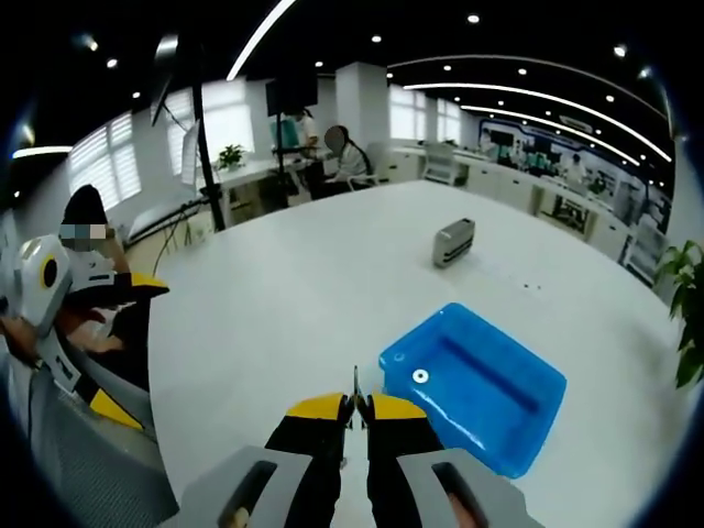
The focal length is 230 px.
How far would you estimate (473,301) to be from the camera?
32.6 centimetres

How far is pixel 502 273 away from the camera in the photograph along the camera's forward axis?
384 mm

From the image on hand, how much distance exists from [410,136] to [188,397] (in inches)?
239.91

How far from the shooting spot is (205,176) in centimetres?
64.5

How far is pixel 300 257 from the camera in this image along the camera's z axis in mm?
448

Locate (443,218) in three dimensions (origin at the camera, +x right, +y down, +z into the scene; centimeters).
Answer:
(25.4, -18.3, 61.3)

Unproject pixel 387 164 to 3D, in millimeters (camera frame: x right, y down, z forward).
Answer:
(508, -1810, 3227)

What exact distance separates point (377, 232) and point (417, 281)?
20.1 centimetres

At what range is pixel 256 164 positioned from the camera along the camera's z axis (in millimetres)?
2396

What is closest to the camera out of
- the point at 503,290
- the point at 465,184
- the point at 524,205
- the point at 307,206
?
the point at 503,290

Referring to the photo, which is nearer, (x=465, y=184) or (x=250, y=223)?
(x=250, y=223)

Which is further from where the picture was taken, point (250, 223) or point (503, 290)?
point (250, 223)

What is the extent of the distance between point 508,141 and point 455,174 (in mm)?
2964

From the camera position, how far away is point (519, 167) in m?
3.676

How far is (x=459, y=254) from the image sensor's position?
410 millimetres

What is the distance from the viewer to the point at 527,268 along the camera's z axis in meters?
0.396

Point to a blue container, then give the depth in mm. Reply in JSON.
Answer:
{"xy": [484, 403], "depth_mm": 193}

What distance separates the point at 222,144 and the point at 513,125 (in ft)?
20.914
